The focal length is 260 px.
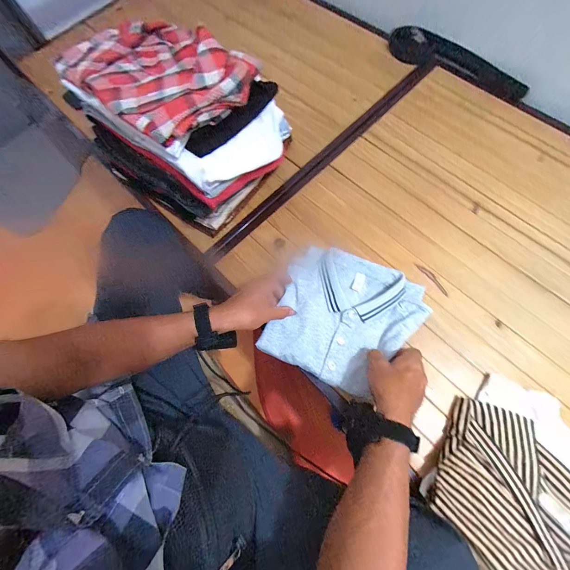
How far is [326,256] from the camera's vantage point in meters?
0.50

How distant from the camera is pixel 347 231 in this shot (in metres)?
0.59

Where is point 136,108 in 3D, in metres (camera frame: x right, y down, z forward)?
(-0.207, -0.246, 0.366)

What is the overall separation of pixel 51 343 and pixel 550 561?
69.7 centimetres

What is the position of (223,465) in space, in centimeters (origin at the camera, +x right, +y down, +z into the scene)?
(-9.3, 27.2, 39.4)

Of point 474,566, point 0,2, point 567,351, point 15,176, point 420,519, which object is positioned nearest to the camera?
point 474,566

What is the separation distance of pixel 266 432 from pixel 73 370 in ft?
1.38

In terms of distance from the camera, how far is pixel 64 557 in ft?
0.64

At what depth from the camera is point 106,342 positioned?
1.159 ft

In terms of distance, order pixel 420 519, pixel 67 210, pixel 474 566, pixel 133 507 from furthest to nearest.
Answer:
pixel 67 210, pixel 420 519, pixel 474 566, pixel 133 507

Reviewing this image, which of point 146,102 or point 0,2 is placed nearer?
point 146,102

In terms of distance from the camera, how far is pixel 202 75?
1.241 ft

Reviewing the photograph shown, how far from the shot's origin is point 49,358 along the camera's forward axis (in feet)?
1.06

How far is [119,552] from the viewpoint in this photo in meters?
0.22

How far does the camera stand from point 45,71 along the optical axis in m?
0.65

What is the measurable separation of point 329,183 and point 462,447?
51.9cm

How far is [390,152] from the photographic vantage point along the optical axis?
1.977 ft

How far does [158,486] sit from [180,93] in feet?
1.62

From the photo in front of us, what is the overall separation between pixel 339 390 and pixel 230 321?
0.21 m

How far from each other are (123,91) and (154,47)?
130 mm

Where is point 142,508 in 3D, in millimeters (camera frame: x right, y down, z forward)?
(-144, 226, 265)

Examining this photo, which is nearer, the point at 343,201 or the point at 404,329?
the point at 404,329

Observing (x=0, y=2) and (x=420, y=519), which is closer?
(x=420, y=519)
